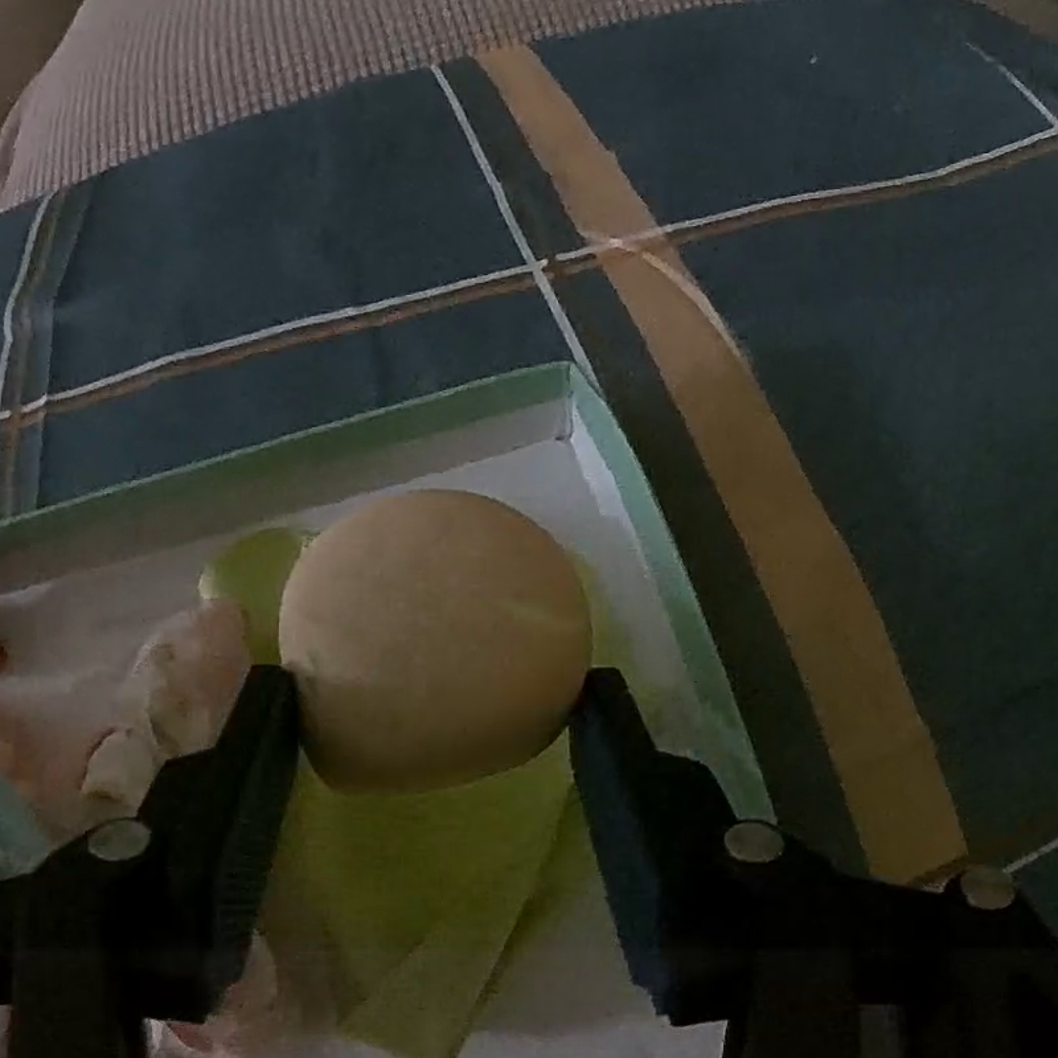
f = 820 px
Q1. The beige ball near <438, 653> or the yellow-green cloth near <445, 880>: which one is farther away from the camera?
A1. yellow-green cloth

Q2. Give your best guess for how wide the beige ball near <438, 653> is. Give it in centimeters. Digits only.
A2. 4.4

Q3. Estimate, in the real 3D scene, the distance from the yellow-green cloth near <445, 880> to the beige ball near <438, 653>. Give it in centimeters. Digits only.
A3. 7.0

